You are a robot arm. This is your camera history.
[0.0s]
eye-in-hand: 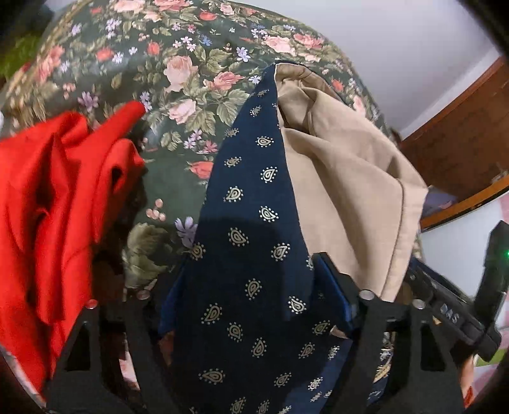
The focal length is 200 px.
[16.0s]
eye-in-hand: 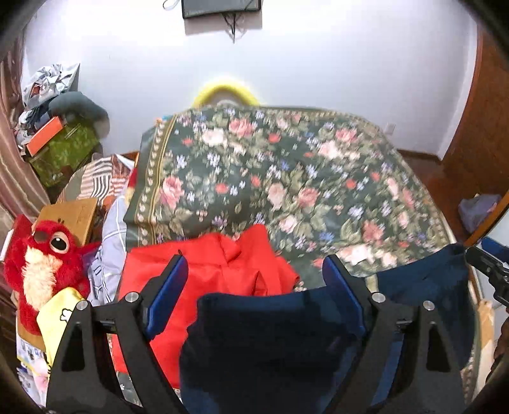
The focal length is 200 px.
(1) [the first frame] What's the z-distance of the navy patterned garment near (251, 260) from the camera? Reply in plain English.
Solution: Close to 98 mm.
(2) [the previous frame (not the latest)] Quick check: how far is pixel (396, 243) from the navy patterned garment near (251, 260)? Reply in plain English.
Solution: Just about 92 mm.
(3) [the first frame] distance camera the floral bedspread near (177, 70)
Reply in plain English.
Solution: 179 mm.
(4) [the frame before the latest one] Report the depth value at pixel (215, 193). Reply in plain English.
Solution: Pixel (215, 193) sits about 107 mm away.
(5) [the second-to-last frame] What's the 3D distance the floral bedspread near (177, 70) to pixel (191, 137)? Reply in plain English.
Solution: I'd say 99 mm.
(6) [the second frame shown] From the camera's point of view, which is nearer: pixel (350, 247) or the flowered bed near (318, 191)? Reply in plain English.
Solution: Pixel (350, 247) is closer.
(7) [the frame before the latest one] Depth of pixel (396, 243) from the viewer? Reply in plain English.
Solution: That's 99 mm.
